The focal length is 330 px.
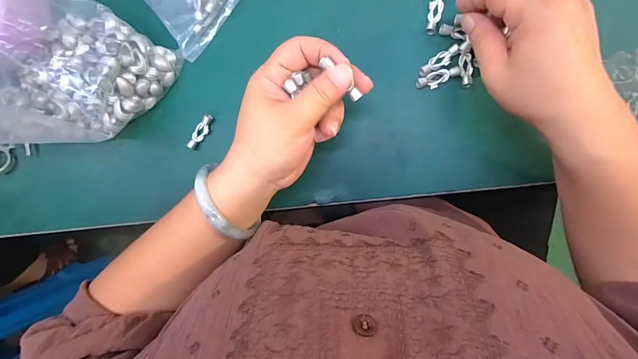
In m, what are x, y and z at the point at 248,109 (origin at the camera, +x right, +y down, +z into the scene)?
(-0.049, -0.049, 0.234)

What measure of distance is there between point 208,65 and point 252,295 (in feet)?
0.781

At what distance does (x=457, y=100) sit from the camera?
300mm

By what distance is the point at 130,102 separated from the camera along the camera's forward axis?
308 mm

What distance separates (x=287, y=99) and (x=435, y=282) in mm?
152

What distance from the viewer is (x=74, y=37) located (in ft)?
0.999

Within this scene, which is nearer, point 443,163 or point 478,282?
point 478,282

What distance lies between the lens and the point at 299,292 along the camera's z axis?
0.642 feet

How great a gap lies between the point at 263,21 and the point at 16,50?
19.4cm

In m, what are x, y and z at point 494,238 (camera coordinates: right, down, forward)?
(0.123, 0.041, 0.233)

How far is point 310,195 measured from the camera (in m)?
0.320

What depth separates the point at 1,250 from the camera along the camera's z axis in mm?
750

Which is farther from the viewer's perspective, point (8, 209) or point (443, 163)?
point (8, 209)

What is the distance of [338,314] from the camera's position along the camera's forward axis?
18.8 cm

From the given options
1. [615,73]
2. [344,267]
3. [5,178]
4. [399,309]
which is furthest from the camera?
[5,178]

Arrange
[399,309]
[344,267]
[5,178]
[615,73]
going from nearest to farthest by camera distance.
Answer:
[399,309]
[344,267]
[615,73]
[5,178]

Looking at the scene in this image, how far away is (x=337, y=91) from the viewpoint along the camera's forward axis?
0.742 feet

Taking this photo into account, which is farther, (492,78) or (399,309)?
(492,78)

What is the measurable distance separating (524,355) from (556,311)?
0.123ft

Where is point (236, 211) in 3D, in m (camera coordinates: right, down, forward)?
(-0.062, 0.024, 0.249)

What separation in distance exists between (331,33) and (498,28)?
0.468 ft

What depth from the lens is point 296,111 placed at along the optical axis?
22.2cm

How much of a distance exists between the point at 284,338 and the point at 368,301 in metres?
0.052
